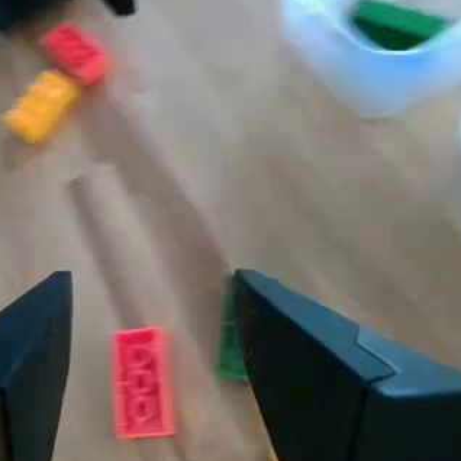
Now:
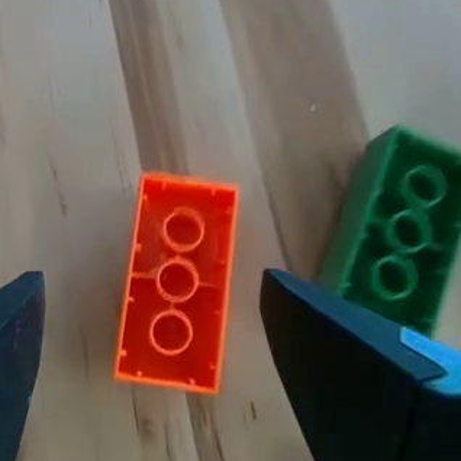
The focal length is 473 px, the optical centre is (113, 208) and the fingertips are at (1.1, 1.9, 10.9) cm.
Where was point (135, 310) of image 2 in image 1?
[123, 401]
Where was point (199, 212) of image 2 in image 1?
[145, 345]
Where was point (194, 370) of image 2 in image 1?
[157, 426]
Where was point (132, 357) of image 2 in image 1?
[124, 425]
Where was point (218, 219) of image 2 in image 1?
[154, 346]
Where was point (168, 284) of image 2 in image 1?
[137, 384]
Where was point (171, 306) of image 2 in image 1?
[140, 395]
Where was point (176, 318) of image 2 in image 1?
[143, 401]
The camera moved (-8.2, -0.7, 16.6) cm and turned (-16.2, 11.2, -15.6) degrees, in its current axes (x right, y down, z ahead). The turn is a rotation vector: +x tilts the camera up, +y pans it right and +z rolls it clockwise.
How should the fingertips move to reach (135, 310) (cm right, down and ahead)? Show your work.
Same point in image 1: (123, 401)
Lens distortion: small
Without the rotation = (123, 401) rotated by (16.2, -11.2, 15.6) degrees = (0, 245)
Parallax in x = 0 - 135 = -135 px
Pixels from centre = 0 - 113 = -113 px
Depth = (focal length × move right - pixels from centre × move ahead) / parallax = (473 × (-8.2) - (-113) × 16.6) / (-135) = (-3878.6 - (-1875.8)) / (-135) = -2002.8 / (-135) = 14.8 cm
Right of the camera = (x - centre x) × depth / focal length = (135 - 113) × 14.8 / 473 = 0.7 cm
Down from the camera = (y - centre y) × depth / focal length = (310 - 208) × 14.8 / 473 = 3.2 cm
Offset = (right, down, depth) - fingertips = (0.7, 3.2, 14.8) - (1.1, 1.9, 10.9) = (-0.4, 1.3, 3.9) cm
Is that point where the fingertips would close? no
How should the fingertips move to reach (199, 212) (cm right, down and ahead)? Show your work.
Same point in image 1: (145, 345)
Lens distortion: small
Without the rotation = (145, 345) rotated by (16.2, -11.2, 15.6) degrees = (34, 201)
Parallax in x = 34 - 199 = -165 px
Pixels from centre = 34 - 113 = -79 px
Depth = (focal length × move right - pixels from centre × move ahead) / parallax = (473 × (-8.2) - (-79) × 16.6) / (-165) = (-3878.6 - (-1311.4)) / (-165) = -2567.2 / (-165) = 15.6 cm
Right of the camera = (x - centre x) × depth / focal length = (199 - 113) × 15.6 / 473 = 2.8 cm
Down from the camera = (y - centre y) × depth / focal length = (212 - 208) × 15.6 / 473 = 0.1 cm
Offset = (right, down, depth) - fingertips = (2.8, 0.1, 15.6) - (1.1, 1.9, 10.9) = (1.7, -1.8, 4.7) cm
Is that point where the fingertips would close? no
